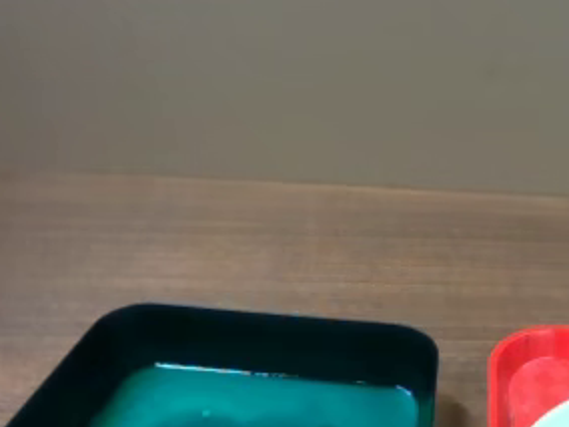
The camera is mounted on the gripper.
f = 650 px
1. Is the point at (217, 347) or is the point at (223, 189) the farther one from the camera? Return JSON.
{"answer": "point at (223, 189)"}
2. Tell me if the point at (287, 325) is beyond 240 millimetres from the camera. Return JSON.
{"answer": true}
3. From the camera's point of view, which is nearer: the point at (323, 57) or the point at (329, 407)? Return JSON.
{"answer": "point at (329, 407)"}
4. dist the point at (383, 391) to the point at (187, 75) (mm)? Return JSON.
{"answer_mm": 371}
